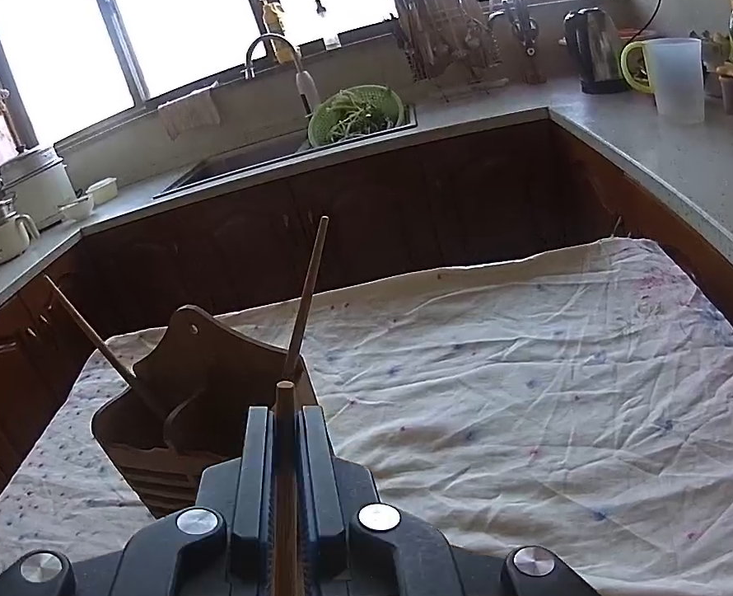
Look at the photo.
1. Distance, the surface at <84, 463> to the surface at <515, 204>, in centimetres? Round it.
~115 centimetres
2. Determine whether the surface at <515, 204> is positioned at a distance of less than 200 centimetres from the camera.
yes
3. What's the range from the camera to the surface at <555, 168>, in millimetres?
~1224 millimetres
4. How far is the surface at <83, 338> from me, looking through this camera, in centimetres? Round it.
~136 centimetres
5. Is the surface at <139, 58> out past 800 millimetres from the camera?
yes
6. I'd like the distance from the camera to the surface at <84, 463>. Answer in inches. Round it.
~19 inches
